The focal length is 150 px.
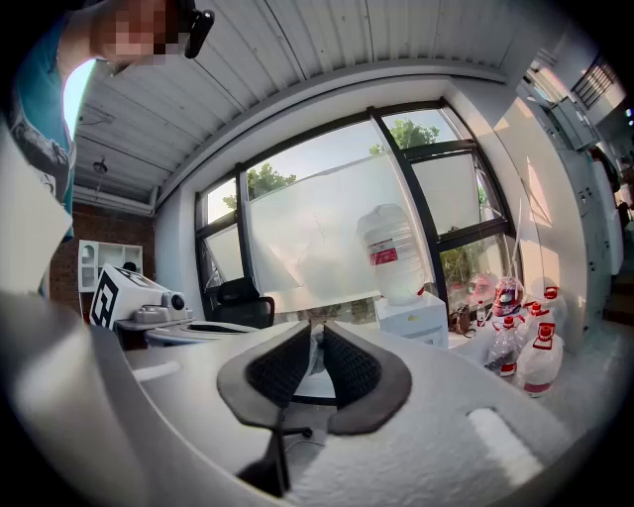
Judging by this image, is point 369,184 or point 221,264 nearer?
point 369,184

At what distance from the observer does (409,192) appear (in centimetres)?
103.5

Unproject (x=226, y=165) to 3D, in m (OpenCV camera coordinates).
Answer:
(-1.117, -1.022, 1.552)

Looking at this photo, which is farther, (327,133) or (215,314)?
(327,133)

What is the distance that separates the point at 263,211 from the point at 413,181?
143.2cm

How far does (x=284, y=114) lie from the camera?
113.7 centimetres

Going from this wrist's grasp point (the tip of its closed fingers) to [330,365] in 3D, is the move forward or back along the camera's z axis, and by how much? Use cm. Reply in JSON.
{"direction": "back", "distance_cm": 1.9}

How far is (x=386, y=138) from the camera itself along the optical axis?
108.8cm

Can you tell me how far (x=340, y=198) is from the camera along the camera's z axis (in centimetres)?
128.1

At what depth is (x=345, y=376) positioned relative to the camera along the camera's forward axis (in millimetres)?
71

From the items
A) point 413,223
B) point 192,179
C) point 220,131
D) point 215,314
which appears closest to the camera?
point 215,314

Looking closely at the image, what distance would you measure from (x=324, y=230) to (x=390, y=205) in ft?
2.389

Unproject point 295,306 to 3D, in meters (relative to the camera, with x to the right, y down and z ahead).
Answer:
(-0.199, 0.542, 1.345)

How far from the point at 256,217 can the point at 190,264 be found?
109.2cm

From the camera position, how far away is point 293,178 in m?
1.432

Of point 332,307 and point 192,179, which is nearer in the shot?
point 332,307

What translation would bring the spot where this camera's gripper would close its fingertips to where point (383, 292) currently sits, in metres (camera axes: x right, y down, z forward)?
(0.322, 0.155, 0.553)

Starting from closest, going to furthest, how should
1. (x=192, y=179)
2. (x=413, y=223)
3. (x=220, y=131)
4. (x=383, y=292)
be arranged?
(x=383, y=292) < (x=413, y=223) < (x=220, y=131) < (x=192, y=179)

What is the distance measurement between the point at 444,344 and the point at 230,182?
2467mm

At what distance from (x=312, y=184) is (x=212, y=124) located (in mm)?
1351

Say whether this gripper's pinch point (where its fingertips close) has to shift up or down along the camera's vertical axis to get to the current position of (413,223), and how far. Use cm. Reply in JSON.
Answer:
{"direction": "up", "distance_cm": 25.7}

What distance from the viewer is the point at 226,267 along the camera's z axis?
1.672 metres

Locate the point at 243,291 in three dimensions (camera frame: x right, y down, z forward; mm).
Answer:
(-520, 304, 976)

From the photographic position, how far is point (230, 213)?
157.8 cm

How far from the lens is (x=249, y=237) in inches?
59.33

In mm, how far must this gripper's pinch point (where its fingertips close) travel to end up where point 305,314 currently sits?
1421

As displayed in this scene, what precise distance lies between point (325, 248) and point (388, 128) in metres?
1.395
